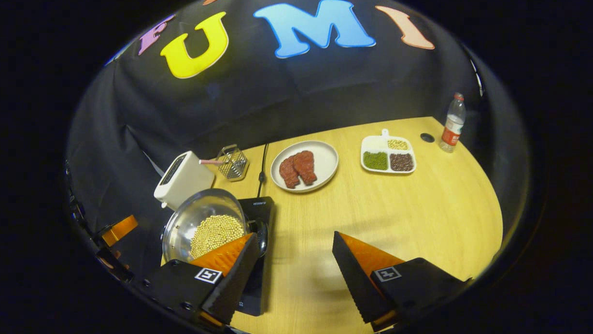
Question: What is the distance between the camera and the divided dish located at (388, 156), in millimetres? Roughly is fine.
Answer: Around 385 mm

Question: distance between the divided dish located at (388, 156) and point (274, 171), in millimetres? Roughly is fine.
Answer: Around 343 mm

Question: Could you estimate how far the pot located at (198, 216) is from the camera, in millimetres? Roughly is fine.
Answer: Around 322 mm

